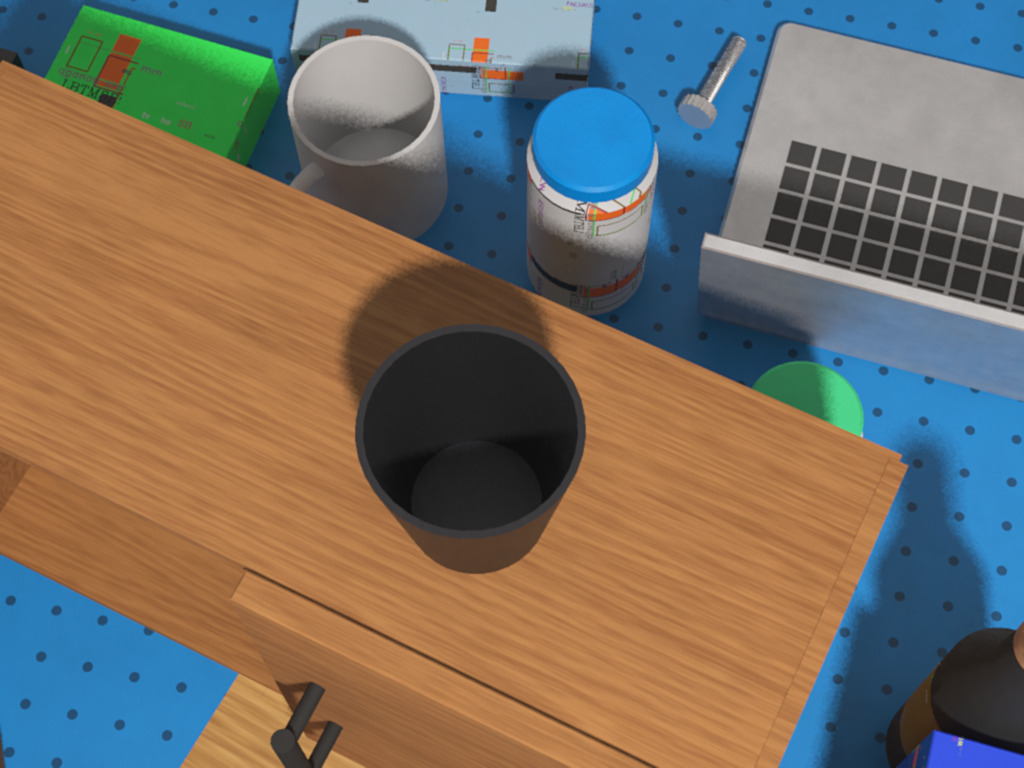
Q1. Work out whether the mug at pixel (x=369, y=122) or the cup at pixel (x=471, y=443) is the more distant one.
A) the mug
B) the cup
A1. A

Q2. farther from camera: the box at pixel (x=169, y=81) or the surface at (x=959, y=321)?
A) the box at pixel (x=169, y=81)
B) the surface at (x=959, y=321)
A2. A

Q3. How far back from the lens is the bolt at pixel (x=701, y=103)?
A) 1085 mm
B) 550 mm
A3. A

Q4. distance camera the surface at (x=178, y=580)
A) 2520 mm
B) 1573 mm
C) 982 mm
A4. C

